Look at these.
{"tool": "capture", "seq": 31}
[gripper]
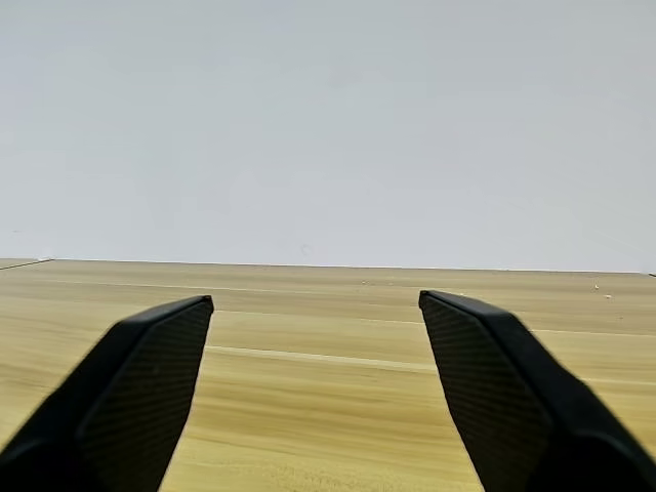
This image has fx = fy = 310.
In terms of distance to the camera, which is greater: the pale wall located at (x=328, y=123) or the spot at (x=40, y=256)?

The spot at (x=40, y=256).

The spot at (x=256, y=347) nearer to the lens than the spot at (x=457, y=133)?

Yep.

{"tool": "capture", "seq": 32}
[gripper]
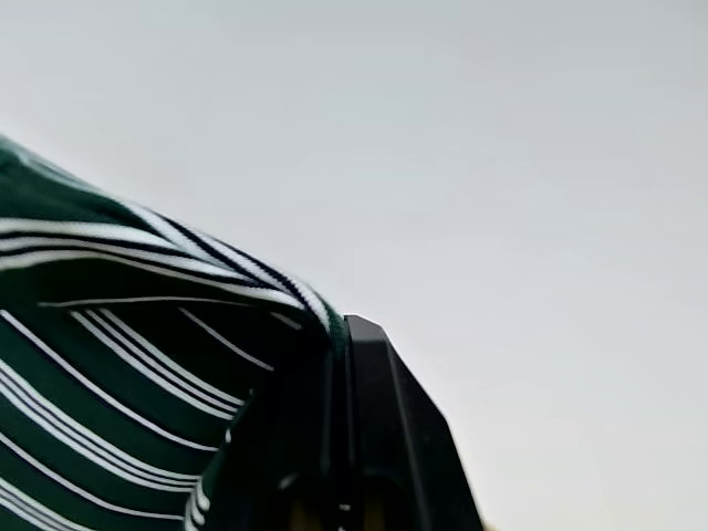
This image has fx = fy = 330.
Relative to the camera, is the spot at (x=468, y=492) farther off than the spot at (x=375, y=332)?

Nope.

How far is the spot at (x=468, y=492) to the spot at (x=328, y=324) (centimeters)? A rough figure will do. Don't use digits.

Four centimetres.

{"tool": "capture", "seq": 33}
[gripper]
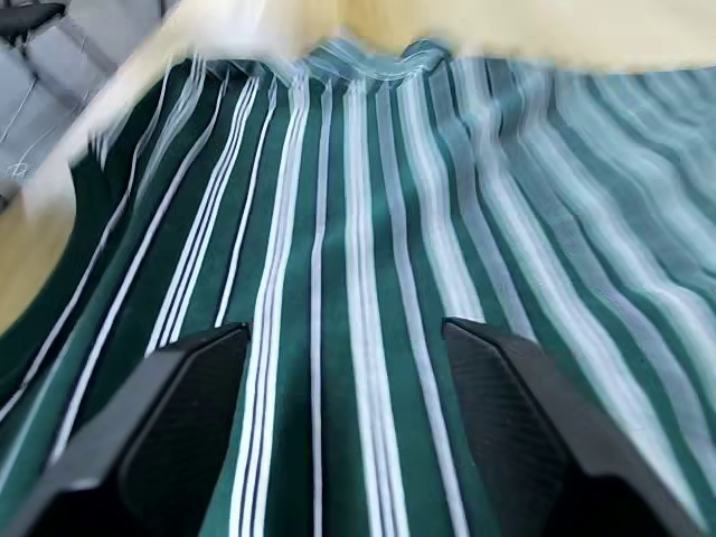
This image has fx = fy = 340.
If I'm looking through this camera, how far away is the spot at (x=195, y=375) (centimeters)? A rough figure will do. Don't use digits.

Seven centimetres.

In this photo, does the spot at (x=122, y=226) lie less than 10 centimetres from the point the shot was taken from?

Nope.

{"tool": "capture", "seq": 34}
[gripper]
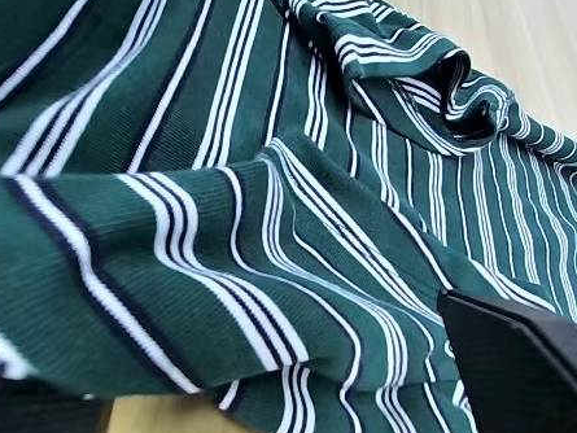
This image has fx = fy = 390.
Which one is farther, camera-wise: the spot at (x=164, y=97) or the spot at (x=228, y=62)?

The spot at (x=228, y=62).

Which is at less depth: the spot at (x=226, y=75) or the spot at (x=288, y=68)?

The spot at (x=226, y=75).

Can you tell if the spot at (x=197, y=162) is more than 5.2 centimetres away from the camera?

Yep.

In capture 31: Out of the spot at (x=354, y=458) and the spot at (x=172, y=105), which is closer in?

The spot at (x=354, y=458).

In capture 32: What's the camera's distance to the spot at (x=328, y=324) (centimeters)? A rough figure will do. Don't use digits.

Seven centimetres.

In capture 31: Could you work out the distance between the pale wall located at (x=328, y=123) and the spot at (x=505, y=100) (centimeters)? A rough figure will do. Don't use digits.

Twenty-seven centimetres.

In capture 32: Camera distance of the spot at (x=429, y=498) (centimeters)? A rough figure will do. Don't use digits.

Five centimetres.

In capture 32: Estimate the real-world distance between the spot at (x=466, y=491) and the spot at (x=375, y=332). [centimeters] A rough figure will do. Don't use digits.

Four centimetres.

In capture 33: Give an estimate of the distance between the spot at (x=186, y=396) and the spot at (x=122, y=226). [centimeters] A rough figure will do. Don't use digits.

Fifteen centimetres.

